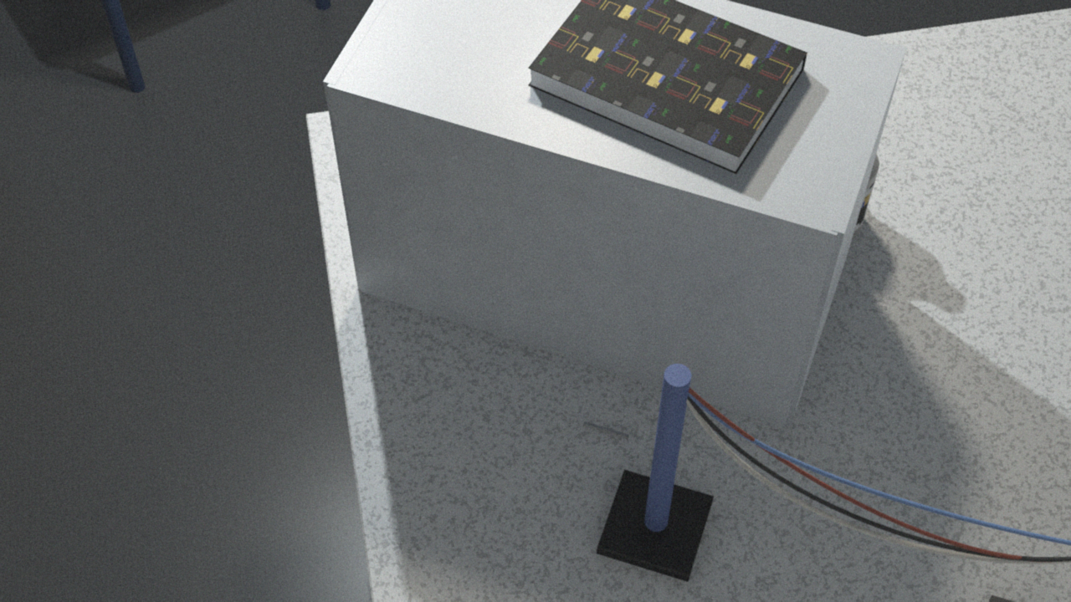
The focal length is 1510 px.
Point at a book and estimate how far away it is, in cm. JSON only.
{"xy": [670, 74], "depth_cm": 135.6}
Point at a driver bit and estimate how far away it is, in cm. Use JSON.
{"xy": [606, 430], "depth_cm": 154.4}
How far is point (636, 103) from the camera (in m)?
1.336
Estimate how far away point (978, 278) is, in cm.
165.9
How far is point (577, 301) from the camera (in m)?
1.507
